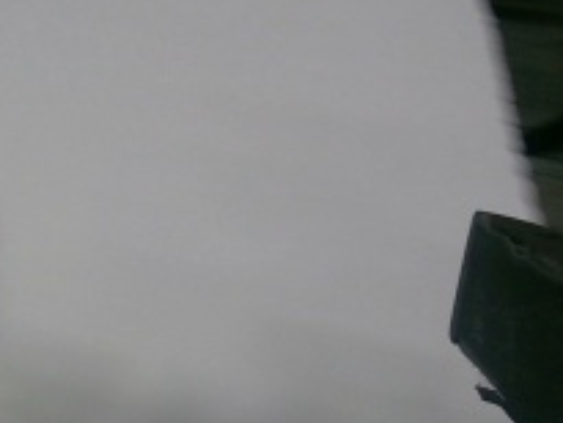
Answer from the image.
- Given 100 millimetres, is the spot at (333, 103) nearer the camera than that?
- no
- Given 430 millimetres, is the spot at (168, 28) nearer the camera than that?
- yes
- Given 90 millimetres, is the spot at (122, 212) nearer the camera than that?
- no
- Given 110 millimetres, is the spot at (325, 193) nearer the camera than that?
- no
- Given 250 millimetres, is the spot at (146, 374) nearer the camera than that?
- yes
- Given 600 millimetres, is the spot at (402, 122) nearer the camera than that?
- yes
